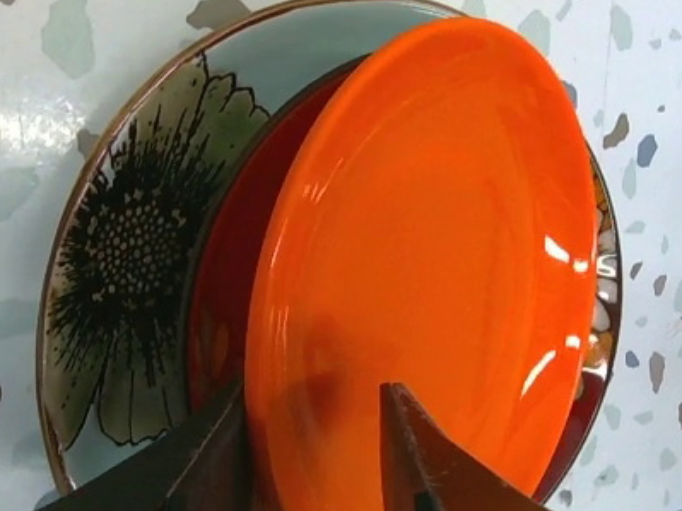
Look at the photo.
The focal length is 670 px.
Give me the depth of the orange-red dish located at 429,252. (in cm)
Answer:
Approximately 17.9 cm.
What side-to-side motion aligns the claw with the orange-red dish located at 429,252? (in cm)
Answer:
Close to 2.9 cm to the right.
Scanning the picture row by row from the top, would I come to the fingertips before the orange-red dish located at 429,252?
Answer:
No.
